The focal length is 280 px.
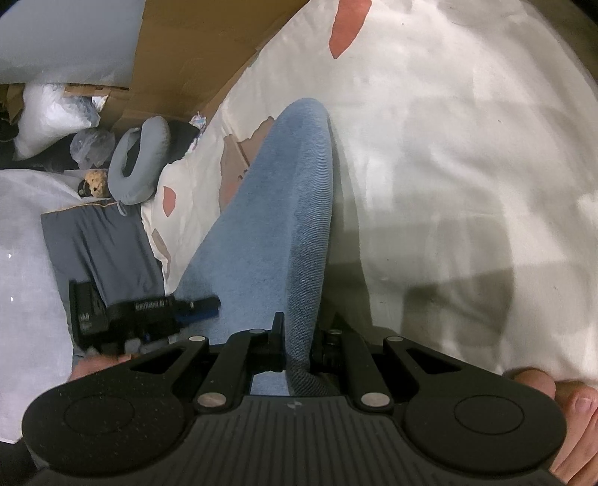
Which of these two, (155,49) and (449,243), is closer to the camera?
(449,243)

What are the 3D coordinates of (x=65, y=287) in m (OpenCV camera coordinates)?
(-0.776, 0.109, 0.675)

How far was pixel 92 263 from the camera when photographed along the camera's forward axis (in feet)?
2.29

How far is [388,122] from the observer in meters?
0.16

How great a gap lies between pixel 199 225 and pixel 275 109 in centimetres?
28.7

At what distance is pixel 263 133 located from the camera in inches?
12.02

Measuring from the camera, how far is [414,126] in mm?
145

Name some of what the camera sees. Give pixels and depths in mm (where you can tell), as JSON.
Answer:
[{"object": "small teddy", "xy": [93, 185], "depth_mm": 726}, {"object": "dark grey cushion", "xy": [101, 247], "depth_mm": 713}, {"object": "grey neck pillow", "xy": [142, 161], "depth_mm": 615}, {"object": "garment", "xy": [277, 224]}]

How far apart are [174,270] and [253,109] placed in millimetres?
474

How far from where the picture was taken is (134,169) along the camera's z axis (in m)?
0.63

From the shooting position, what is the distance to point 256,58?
0.35 m

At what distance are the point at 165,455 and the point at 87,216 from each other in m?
0.95

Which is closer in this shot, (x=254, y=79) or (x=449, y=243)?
(x=449, y=243)

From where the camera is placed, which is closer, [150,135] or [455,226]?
[455,226]

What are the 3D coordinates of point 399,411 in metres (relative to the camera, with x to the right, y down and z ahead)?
(0.023, 0.036, 0.053)

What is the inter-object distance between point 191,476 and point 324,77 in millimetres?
275

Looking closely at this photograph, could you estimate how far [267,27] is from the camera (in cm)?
33.0

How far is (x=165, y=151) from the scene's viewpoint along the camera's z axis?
61.5cm
